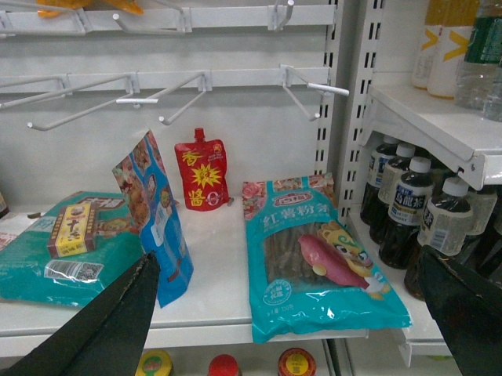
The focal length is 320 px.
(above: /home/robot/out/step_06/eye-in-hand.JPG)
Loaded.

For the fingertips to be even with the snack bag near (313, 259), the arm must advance two hundred eighty millimetres.
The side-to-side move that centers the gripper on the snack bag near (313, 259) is seventy-seven millimetres right.
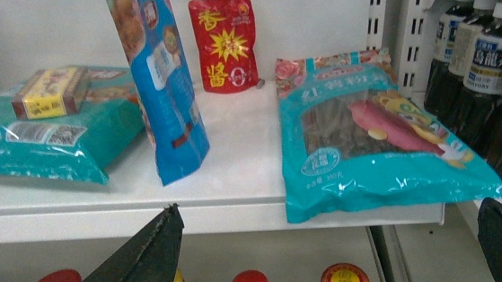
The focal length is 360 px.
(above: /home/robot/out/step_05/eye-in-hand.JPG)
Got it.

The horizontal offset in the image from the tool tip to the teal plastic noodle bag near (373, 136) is seventy-five millimetres right.
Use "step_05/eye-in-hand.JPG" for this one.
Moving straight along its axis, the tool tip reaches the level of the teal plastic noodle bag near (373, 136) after two hundred fifty-six millimetres.
